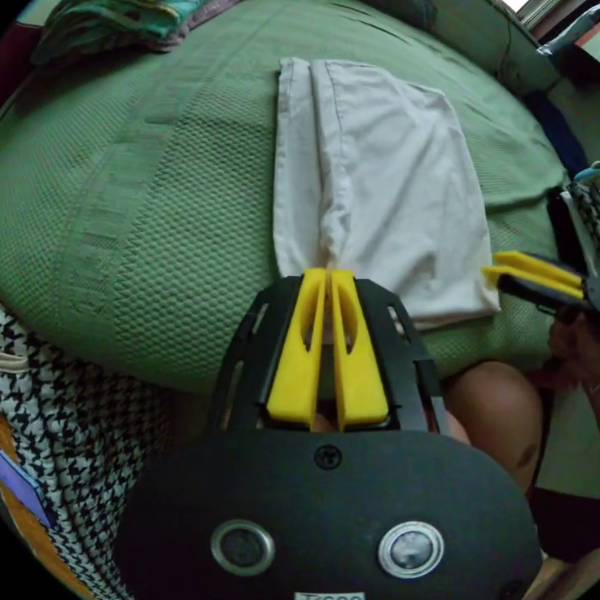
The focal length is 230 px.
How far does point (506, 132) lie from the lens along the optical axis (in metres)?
0.393

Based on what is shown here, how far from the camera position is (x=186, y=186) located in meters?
0.210

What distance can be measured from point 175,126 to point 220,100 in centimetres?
6.9

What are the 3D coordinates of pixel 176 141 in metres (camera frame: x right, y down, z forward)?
(-0.153, -0.181, 0.210)

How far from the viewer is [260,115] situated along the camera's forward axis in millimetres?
229

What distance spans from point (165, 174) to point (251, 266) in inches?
5.77

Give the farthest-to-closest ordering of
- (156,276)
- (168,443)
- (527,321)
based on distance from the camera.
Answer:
(168,443)
(527,321)
(156,276)

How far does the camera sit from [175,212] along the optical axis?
0.204m

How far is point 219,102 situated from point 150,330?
0.925 feet

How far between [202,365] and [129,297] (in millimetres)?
94

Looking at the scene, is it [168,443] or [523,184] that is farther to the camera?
[168,443]

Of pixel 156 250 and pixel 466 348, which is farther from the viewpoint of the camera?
pixel 466 348

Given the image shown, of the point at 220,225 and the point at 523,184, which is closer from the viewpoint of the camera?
the point at 220,225

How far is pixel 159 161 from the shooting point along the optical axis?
8.05 inches

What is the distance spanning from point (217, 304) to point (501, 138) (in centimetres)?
79.3

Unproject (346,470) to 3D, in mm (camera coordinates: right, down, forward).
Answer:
(10, 42, 46)

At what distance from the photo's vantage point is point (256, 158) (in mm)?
227

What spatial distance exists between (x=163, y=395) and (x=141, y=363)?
382mm

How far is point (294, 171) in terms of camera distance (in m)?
0.229

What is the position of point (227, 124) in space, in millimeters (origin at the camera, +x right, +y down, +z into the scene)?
(-95, -208, 220)

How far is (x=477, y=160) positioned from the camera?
0.310 meters

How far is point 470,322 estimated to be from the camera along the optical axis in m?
0.254

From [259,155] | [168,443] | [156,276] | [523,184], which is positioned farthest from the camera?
[168,443]
